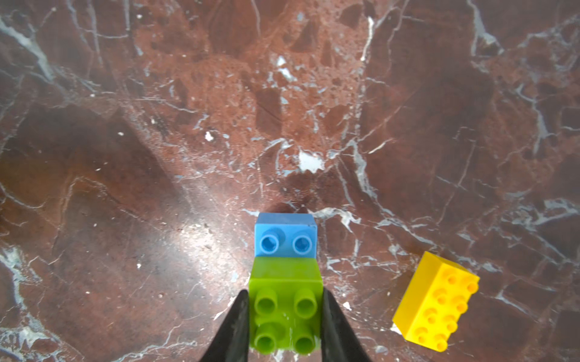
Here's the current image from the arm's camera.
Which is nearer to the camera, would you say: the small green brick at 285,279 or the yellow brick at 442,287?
The small green brick.
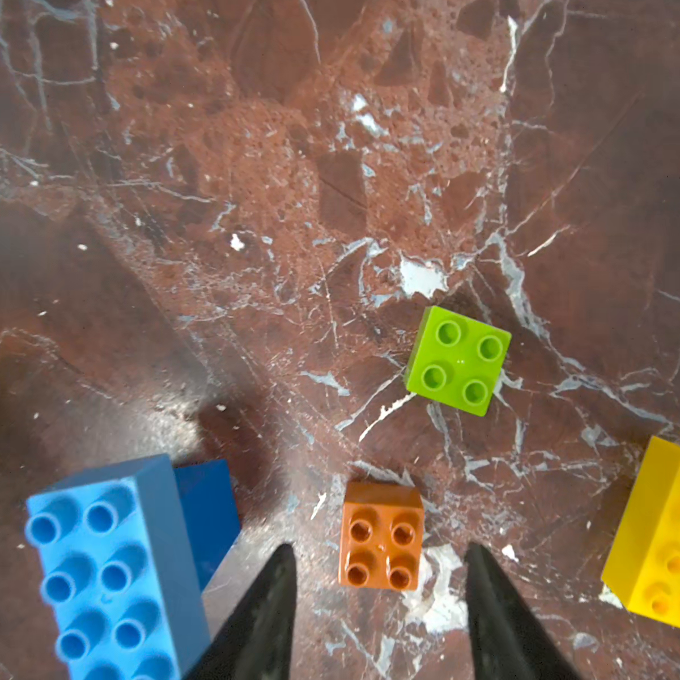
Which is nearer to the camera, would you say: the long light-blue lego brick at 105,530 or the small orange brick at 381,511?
The long light-blue lego brick.
